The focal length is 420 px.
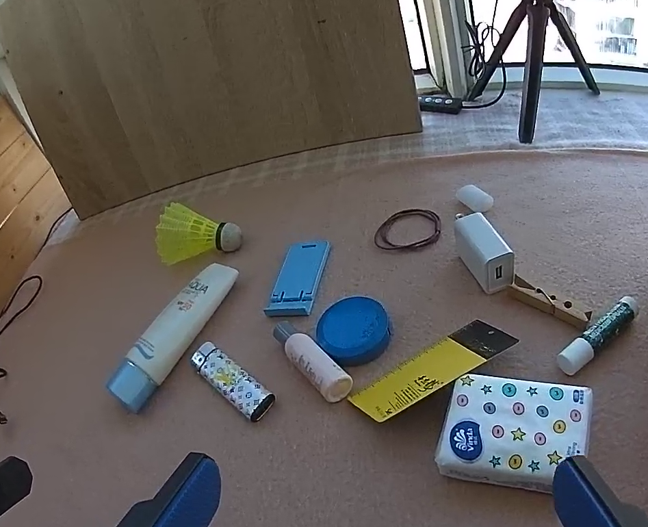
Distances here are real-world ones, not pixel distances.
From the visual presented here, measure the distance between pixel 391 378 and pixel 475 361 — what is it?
5.5 centimetres

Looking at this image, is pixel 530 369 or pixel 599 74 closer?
pixel 530 369

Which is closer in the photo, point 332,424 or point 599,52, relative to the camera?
point 332,424

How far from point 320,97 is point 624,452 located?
44.8 cm

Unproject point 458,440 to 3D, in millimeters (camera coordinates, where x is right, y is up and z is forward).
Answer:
(65, -86, 186)

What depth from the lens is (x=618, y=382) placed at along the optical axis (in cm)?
19.8

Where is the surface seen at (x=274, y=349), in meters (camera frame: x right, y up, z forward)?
(-0.036, -0.061, 0.300)

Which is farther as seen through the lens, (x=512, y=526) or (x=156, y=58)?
(x=156, y=58)

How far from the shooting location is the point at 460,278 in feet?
0.961

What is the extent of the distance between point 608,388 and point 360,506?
0.161m

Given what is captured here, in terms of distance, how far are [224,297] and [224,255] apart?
0.070 metres

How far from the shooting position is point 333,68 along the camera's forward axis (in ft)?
1.446

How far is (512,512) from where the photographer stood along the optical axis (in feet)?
0.563

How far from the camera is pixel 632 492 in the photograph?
0.152 m

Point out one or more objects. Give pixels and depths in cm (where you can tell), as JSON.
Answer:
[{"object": "white charger", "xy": [484, 252], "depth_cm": 25.9}, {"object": "tissue pack", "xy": [516, 430], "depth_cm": 17.7}, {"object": "sunscreen tube", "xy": [171, 337], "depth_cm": 31.1}, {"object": "hair band", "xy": [408, 228]}, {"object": "yellow shuttlecock", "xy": [195, 234], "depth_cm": 38.9}, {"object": "blue phone stand", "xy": [299, 278], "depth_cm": 33.8}]

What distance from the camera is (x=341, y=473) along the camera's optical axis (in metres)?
0.218

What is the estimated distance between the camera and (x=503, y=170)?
37.0cm

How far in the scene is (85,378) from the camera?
0.351 meters
